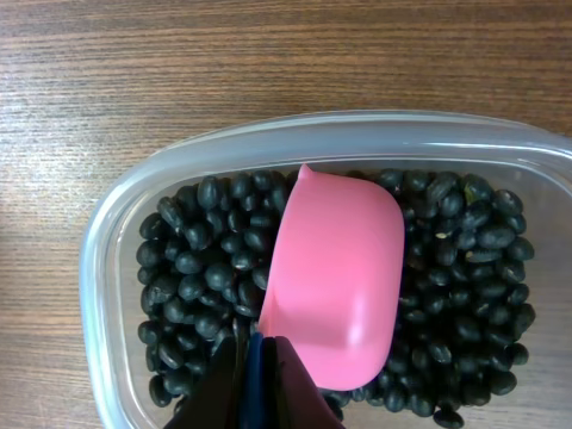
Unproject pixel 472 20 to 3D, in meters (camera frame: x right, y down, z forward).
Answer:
(0.077, -0.080, 0.165)

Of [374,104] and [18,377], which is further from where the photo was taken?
[18,377]

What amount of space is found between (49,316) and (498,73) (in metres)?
0.244

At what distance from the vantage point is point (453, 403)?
14.4 cm

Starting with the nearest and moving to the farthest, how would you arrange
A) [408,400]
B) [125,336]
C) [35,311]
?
[125,336] → [408,400] → [35,311]

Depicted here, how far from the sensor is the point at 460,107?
17.1 centimetres

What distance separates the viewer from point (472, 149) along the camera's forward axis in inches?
4.12

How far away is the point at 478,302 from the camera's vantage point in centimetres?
14.4

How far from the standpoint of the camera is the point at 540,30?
16.5 cm

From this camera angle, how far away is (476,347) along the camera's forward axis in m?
0.144

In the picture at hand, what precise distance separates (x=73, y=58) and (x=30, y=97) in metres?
0.029

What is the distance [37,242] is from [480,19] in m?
0.230

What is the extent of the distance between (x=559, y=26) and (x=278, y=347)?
0.174 metres

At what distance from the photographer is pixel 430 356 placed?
14.6 cm

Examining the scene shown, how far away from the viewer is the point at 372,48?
16.8 centimetres

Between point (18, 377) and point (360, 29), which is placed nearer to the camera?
point (360, 29)

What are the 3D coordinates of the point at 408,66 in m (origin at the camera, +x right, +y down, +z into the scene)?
(0.052, -0.063, 0.169)

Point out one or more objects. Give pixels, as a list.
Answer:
- clear tub (105, 238)
- pink scoop (337, 286)
